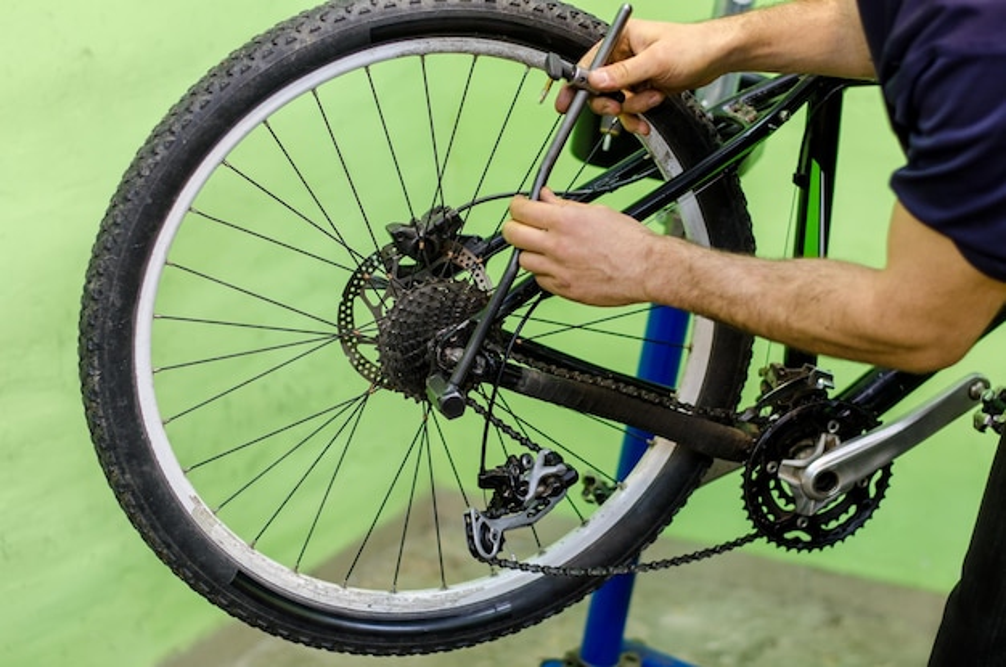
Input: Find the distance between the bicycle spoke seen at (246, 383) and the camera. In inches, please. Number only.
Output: 77.6
